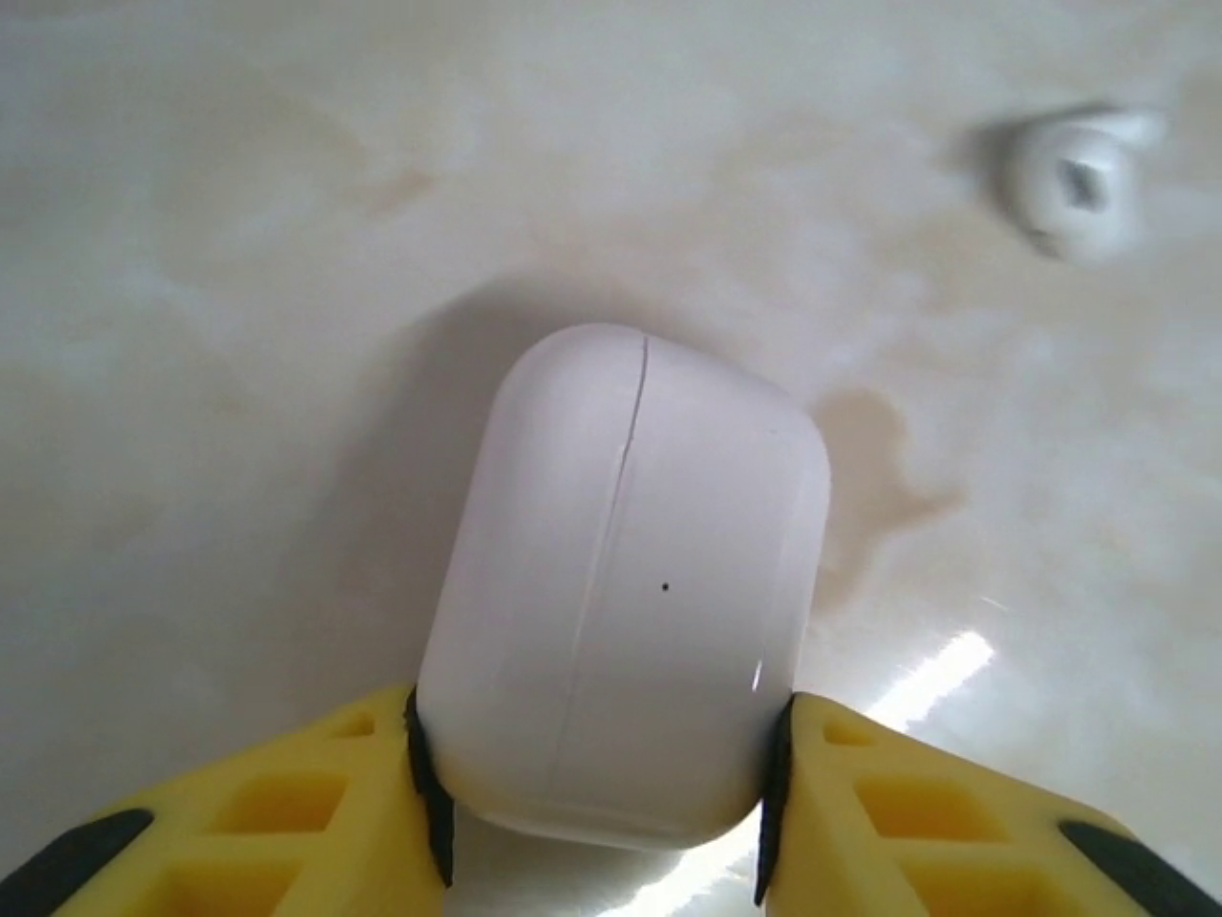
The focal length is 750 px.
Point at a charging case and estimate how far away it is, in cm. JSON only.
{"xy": [604, 688], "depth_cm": 8.0}
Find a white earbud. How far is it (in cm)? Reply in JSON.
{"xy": [1072, 163], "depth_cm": 11.2}
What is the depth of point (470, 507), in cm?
8.6
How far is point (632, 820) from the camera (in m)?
0.081
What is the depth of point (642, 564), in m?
0.081
